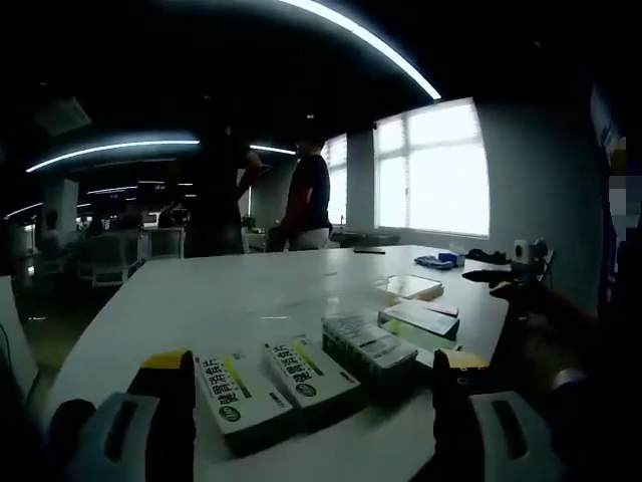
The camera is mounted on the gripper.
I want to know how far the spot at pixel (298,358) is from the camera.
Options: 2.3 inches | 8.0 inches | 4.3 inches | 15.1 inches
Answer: 8.0 inches
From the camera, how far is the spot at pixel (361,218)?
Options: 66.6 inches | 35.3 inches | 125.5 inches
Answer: 125.5 inches
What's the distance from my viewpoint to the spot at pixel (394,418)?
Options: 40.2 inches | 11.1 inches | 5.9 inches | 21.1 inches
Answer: 5.9 inches
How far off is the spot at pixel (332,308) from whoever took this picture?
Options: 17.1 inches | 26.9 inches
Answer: 17.1 inches
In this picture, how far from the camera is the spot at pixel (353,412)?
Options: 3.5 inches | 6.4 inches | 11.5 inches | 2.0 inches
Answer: 6.4 inches
